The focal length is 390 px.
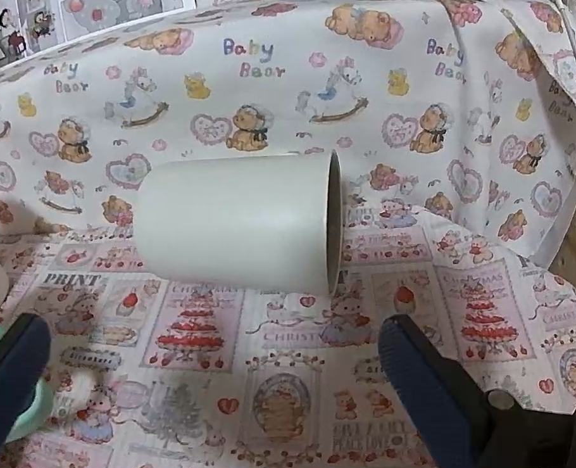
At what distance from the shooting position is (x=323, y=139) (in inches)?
10.24

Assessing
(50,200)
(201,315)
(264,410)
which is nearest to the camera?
(264,410)

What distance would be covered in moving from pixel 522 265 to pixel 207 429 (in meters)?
0.21

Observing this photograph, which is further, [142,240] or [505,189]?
[505,189]

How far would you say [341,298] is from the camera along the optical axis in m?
0.23

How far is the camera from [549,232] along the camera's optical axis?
0.29m

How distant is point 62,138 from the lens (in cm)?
24.3

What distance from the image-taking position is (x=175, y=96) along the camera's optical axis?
23.1cm

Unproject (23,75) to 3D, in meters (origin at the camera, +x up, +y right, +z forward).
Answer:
(0.117, -0.192, 0.220)

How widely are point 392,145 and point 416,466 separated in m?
0.20

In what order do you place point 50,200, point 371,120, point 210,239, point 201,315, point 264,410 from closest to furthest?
point 264,410, point 210,239, point 201,315, point 371,120, point 50,200

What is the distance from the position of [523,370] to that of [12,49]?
18.81 inches

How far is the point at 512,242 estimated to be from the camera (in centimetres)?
32.1

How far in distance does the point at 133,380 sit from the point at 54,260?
0.15 meters

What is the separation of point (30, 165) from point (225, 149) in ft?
0.54

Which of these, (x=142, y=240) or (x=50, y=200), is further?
(x=50, y=200)

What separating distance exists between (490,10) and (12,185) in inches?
15.65

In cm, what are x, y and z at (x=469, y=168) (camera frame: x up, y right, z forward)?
(4.3, 13.2, 25.4)

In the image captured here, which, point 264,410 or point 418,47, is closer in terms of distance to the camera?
point 264,410

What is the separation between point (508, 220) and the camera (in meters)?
0.31

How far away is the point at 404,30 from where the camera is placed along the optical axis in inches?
8.21

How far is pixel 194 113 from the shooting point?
0.24 m

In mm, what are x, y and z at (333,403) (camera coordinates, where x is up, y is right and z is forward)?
(-82, 24, 175)
